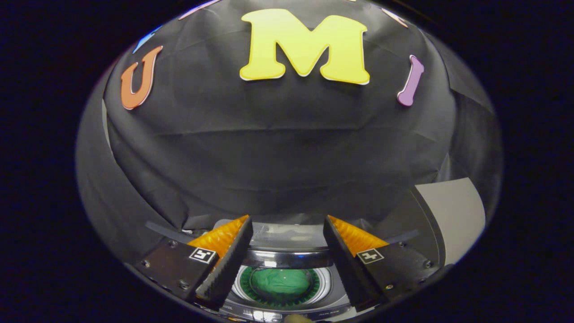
In this picture, how far from the camera is the spot at pixel (314, 166) in inches?
=> Approximately 21.4 in.
What's the distance from my viewpoint to the spot at pixel (182, 110) in inches?
=> Approximately 13.1 in.
please estimate depth for the spot at pixel (356, 104)
In inches, please.
=> Approximately 15.2 in.
The spot at pixel (225, 72) is less than 19 in from camera, true?
=> Yep.
Can you tell how far the spot at pixel (326, 150) is from the camera in inches?
=> Approximately 19.6 in.
distance from camera to the spot at pixel (221, 208) in inches?
=> Approximately 27.3 in.
Between the spot at pixel (326, 150) and the spot at pixel (356, 104), how far is it in inches?
=> Approximately 8.4 in.
Guess how far the spot at pixel (197, 99) is from the lens. In inches, please.
=> Approximately 12.7 in.
